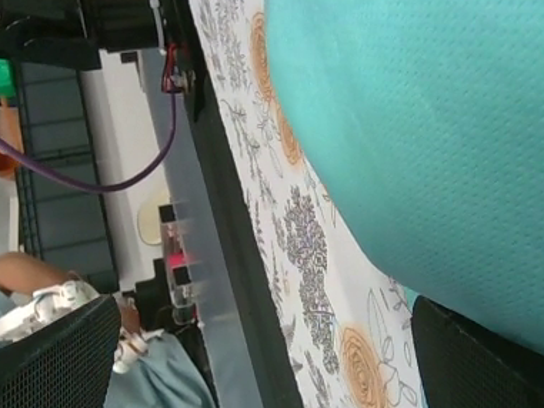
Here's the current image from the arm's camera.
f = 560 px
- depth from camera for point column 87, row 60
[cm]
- It's about 46.3 centimeters away.
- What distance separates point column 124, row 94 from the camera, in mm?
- It's about 2597 millimeters away.
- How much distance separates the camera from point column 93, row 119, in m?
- Around 2.540 meters.
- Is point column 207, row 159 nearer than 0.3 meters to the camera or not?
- no
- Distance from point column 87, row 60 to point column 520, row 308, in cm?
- Just about 43.8 centimeters.
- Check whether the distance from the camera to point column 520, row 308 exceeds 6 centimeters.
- yes
